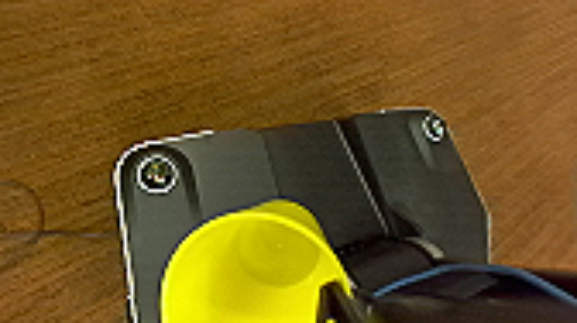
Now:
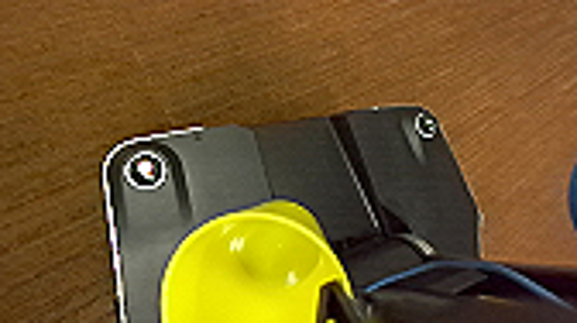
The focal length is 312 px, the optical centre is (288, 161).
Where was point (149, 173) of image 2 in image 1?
[159, 176]
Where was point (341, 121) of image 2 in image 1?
[348, 124]
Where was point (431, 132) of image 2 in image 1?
[438, 135]
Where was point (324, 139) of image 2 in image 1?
[331, 141]
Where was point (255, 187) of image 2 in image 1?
[262, 188]
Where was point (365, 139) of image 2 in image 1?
[373, 141]
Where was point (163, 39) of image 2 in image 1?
[174, 44]
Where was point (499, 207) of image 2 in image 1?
[512, 211]
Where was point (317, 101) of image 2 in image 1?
[326, 104]
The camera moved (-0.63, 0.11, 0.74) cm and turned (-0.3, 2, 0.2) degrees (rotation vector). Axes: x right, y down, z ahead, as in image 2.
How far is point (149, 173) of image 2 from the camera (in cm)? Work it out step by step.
Same point in image 1: (159, 176)
Lens distortion: small
Corrected for the turn = (159, 176) rotated by (0.3, -2, -0.2) degrees = (146, 175)
Disparity in x = 146 - 149 = -3 px, too small to triangulate
Depth: about 43.7 cm
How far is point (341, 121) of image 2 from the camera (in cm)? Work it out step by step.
Same point in image 1: (348, 124)
Lens distortion: small
Corrected for the turn = (348, 124) rotated by (0.3, -2, -0.2) degrees = (337, 122)
Disparity in x = 337 - 341 = -4 px, too small to triangulate
Depth: about 61.0 cm
